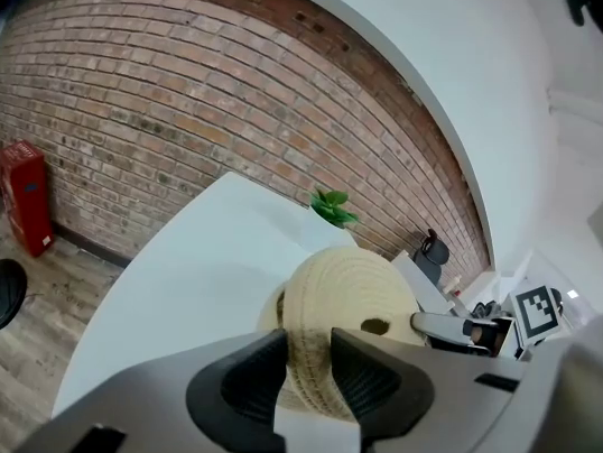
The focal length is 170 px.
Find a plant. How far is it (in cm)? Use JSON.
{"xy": [325, 204], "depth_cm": 39.1}
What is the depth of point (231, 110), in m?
0.464
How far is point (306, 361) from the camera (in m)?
0.103
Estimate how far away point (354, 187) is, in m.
0.732
